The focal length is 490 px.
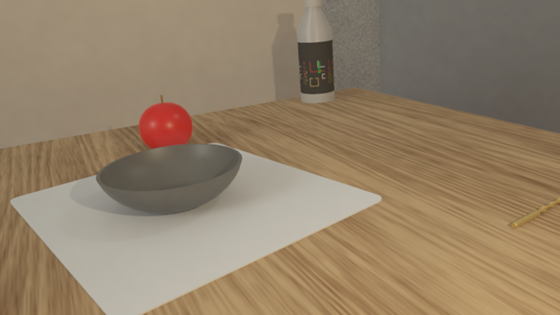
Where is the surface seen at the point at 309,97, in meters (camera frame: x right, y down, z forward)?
(0.049, -0.102, 0.836)

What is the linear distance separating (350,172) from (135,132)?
369 millimetres

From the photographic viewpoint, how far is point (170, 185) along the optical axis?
1.623 ft

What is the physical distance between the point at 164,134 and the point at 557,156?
432 mm

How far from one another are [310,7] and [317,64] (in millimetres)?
91

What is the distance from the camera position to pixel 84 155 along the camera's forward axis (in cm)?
63.8

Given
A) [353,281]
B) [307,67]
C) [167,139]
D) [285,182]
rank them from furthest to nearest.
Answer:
[307,67] → [167,139] → [285,182] → [353,281]

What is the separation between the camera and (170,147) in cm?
51.6

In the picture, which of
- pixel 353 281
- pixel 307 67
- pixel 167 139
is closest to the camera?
pixel 353 281

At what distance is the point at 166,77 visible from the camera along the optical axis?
961 millimetres

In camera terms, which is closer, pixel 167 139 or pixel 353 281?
pixel 353 281

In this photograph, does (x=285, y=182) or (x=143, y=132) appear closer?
(x=285, y=182)

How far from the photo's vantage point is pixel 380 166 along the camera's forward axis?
1.699 ft

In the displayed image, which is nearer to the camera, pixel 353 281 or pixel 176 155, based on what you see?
pixel 353 281

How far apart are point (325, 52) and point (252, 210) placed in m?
0.450

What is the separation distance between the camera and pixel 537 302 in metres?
0.284

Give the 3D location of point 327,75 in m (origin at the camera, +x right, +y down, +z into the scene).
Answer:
(0.079, -0.136, 0.824)

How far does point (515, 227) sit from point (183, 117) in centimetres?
38.8

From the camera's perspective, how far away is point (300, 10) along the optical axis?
104.8cm

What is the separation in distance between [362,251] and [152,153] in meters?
0.256

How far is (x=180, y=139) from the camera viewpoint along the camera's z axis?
0.600 metres

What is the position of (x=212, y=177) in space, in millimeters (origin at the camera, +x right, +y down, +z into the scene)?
(-68, 20, 494)

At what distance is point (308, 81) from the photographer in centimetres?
82.7
